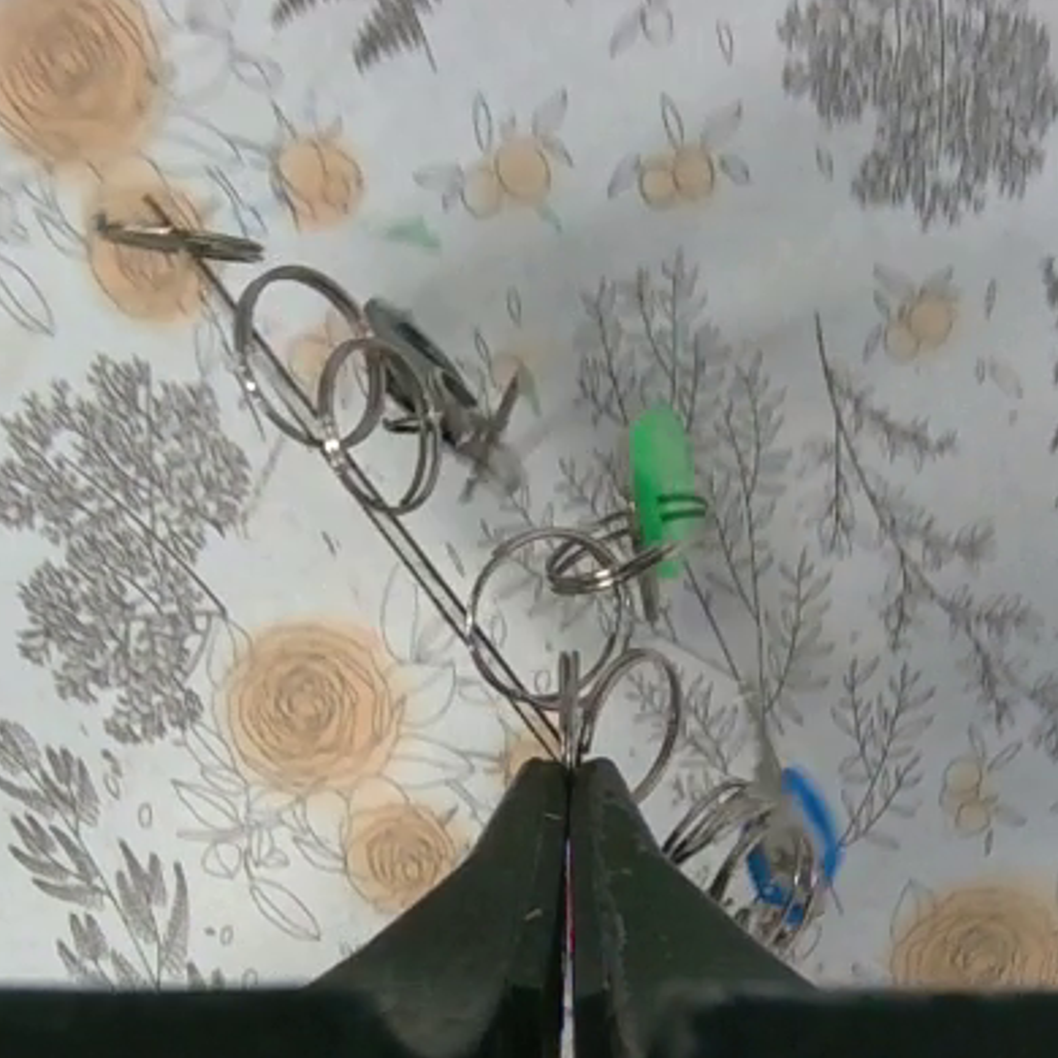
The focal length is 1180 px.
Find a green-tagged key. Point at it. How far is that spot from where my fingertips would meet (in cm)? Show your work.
Where the fingertips would meet: pixel (569, 784), depth ≈ 14.9 cm
Green-tagged key: pixel (671, 505), depth ≈ 26.4 cm
Ahead = object depth − fingertip depth = 26.4 − 14.9 = 11.5 cm
Right of the fingertips ≈ 2.2 cm
Down from the fingertips ≈ -4.8 cm
Straight-line distance = √(ahead² + right² + down²) = √(11.5² + 2.2² + (-4.8)²) = 12.7 cm
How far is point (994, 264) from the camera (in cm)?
25.7
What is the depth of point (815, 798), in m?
0.277
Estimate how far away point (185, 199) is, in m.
0.252
